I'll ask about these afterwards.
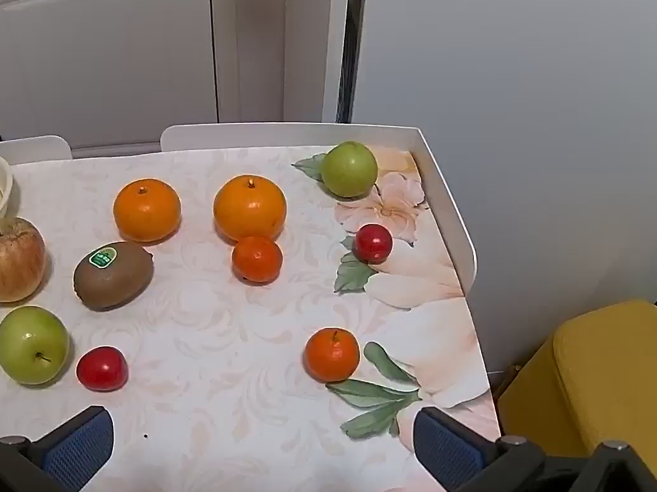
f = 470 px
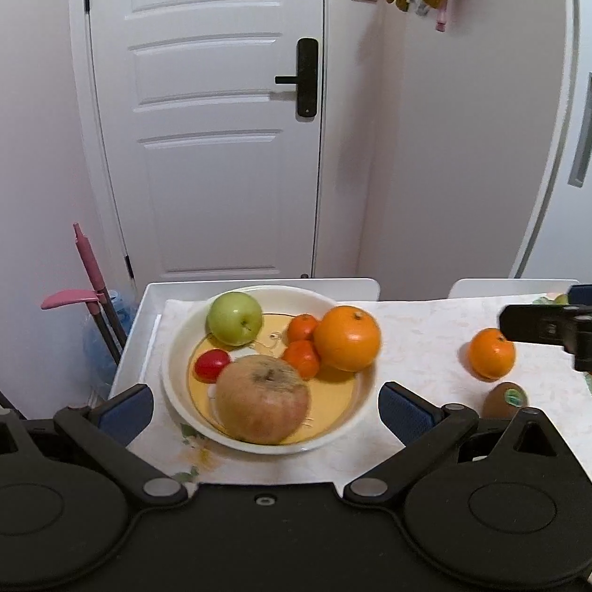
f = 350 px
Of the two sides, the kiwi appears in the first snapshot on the left.
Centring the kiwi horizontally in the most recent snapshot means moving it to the left.
